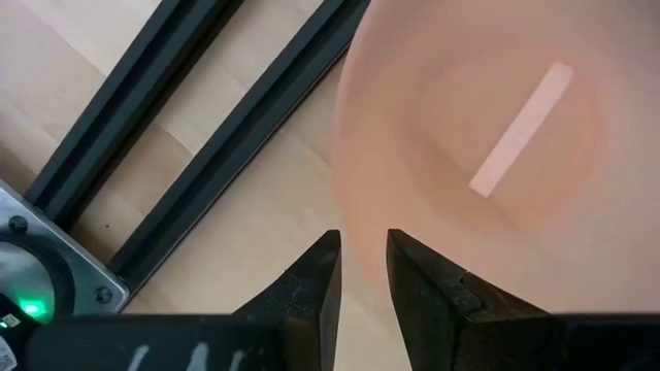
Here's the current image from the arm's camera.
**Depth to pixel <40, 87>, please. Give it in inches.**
6.5 in.

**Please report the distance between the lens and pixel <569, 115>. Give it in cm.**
17.3 cm.

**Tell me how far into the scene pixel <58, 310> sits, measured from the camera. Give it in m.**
0.161 m.

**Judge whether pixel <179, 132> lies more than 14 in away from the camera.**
No.

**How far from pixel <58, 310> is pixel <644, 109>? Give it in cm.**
31.3 cm.

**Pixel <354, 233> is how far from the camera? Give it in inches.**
7.2 in.

